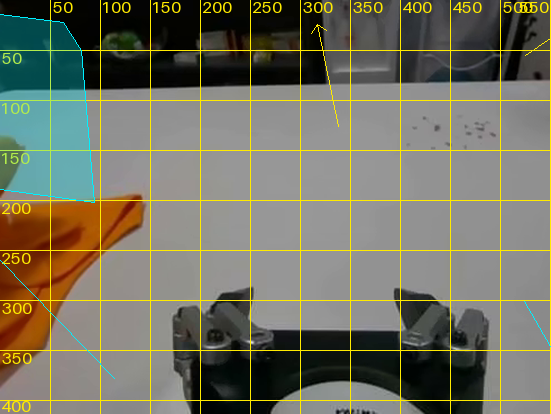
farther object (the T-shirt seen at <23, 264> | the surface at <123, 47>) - the surface at <123, 47>
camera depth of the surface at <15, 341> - 0.314m
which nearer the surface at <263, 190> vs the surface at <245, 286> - the surface at <245, 286>
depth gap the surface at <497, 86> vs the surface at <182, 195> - 0.101m
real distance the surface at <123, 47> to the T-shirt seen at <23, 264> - 1.777m
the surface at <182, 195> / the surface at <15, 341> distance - 0.204m
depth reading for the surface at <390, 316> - 0.278m
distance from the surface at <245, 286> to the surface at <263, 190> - 0.135m
